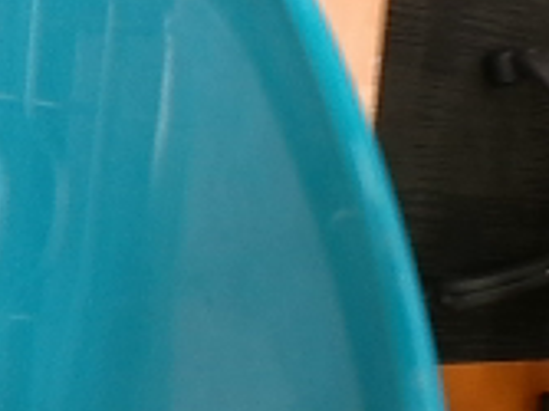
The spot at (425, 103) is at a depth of 55.9 in.
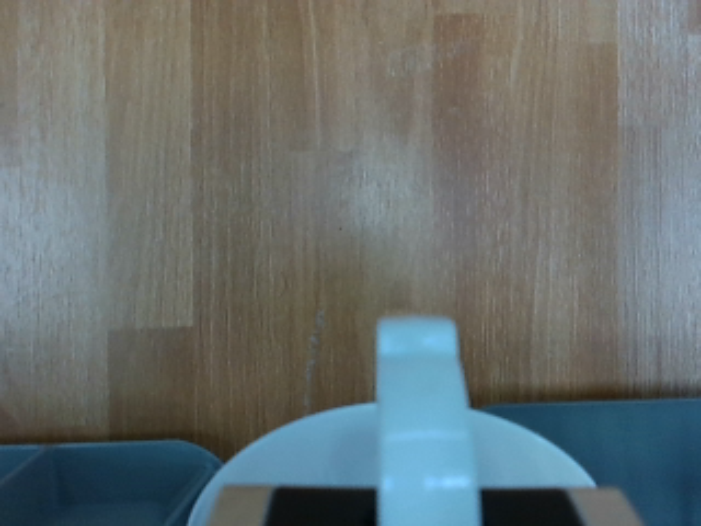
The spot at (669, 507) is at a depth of 8.6 in.
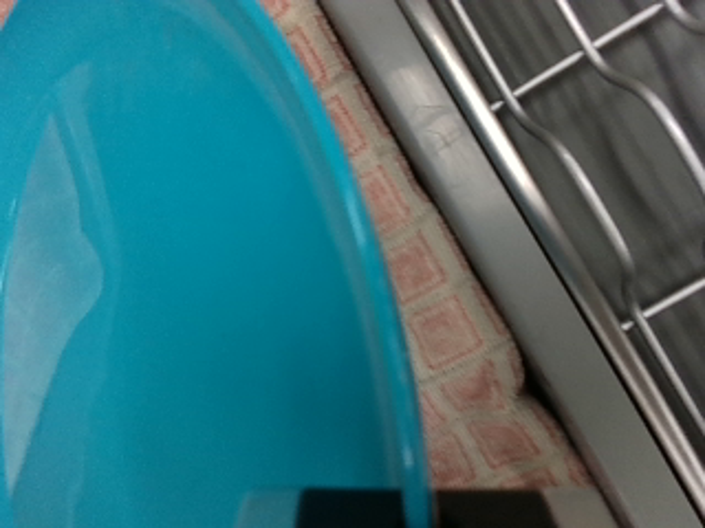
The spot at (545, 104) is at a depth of 10.3 in.
